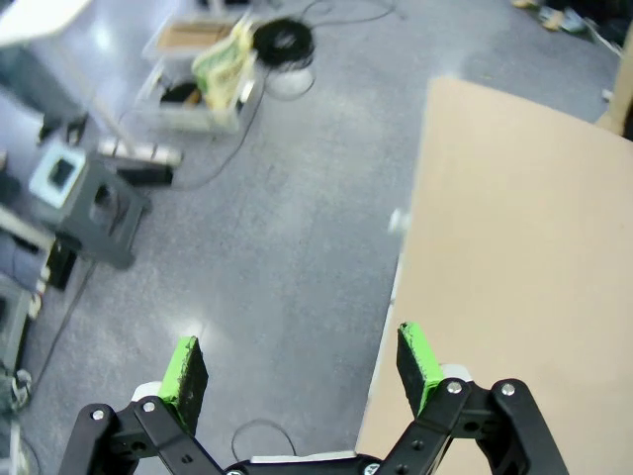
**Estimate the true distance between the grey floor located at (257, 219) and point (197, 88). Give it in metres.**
Around 0.812 metres

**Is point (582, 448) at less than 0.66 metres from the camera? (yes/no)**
Yes

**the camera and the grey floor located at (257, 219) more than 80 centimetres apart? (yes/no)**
Yes

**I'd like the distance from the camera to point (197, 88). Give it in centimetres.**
Around 162.7 centimetres

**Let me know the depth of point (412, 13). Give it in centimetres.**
Around 174.8 centimetres

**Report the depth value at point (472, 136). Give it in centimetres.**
Around 42.9 centimetres

